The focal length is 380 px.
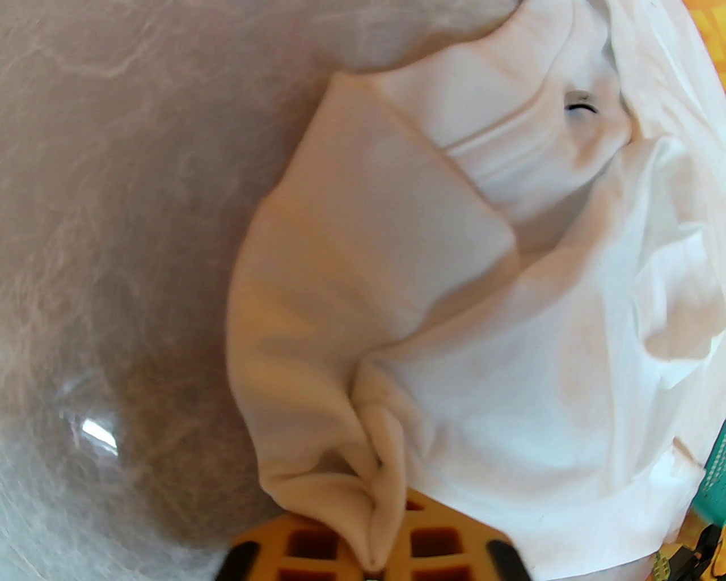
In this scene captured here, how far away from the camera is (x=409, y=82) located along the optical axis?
0.260 ft

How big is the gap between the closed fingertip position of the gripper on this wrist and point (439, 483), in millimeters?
27

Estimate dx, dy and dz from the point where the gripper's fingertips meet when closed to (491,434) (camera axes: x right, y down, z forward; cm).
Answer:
(4.2, -0.8, 0.8)

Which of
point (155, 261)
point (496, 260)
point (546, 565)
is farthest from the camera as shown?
point (546, 565)

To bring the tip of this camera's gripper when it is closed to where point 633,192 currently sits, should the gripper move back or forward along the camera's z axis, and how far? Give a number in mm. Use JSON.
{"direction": "forward", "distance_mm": 20}

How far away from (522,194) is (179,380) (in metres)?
0.098

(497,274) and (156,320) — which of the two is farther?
(497,274)

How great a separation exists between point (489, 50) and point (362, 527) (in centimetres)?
12.1

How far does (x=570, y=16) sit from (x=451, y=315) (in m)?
0.137

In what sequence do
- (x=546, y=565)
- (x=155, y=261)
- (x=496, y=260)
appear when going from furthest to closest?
1. (x=546, y=565)
2. (x=496, y=260)
3. (x=155, y=261)

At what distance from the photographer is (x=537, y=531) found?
124 mm

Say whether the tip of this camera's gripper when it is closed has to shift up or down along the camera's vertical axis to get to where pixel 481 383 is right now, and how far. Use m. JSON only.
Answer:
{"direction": "up", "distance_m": 0.025}

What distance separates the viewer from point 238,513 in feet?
0.263

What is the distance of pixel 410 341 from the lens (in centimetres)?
8.7

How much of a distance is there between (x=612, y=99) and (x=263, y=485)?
0.597ft

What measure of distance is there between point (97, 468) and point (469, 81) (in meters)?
0.133

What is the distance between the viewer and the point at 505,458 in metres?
0.105

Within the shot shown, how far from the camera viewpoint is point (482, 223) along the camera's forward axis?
86 millimetres

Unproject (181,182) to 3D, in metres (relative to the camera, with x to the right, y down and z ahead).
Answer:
(-0.036, -0.024, 0.067)

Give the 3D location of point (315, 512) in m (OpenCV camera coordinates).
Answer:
(-0.009, 0.042, 0.066)

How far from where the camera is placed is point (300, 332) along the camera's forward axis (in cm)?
7.7

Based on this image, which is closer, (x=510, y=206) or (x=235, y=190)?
(x=235, y=190)

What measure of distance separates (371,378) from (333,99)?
6.3cm

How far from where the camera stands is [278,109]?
0.072 meters

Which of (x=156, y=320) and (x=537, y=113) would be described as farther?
(x=537, y=113)

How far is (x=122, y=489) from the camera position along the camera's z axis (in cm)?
6.8

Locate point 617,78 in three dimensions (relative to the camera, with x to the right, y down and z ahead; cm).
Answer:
(11.3, -9.9, 11.3)
